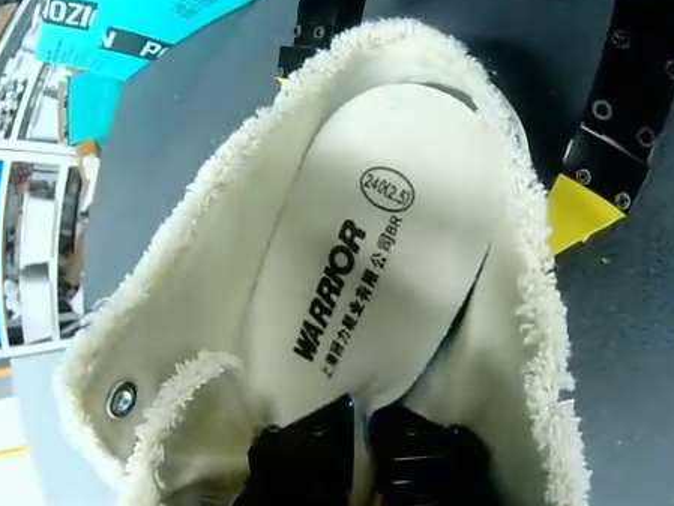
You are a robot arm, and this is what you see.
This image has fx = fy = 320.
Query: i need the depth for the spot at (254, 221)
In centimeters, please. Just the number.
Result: 9.9
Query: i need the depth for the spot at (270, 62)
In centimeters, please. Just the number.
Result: 15.5
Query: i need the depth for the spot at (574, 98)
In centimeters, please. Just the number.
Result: 7.8
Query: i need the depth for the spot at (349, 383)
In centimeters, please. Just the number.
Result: 9.9
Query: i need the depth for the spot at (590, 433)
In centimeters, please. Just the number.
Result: 6.8
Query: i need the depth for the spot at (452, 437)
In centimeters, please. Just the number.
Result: 6.9
